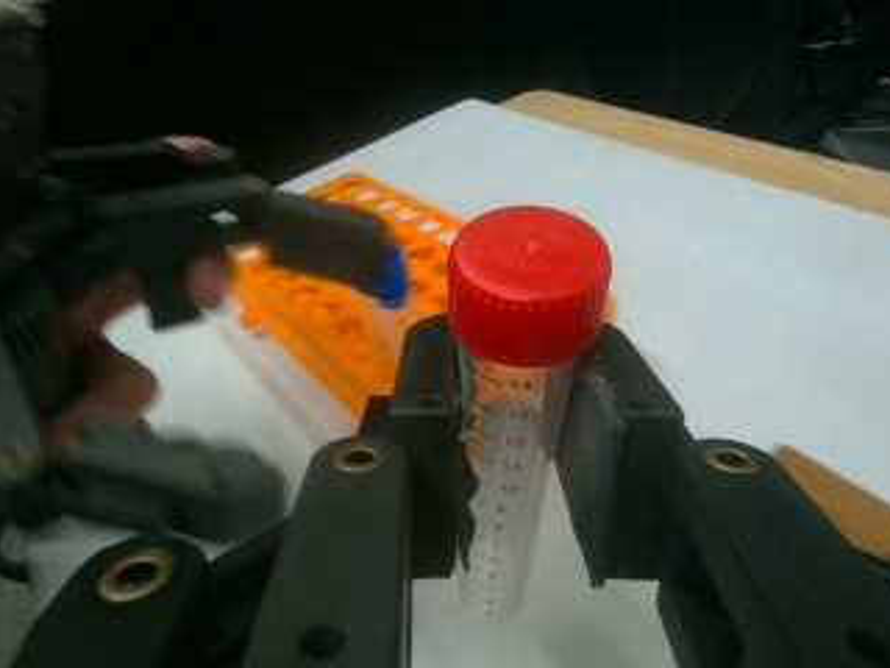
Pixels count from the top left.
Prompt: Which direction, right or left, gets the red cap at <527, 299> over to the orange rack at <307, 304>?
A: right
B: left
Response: B

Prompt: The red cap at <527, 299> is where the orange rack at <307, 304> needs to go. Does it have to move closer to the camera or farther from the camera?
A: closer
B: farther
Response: A

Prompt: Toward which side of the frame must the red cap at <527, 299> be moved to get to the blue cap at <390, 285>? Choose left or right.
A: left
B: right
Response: A

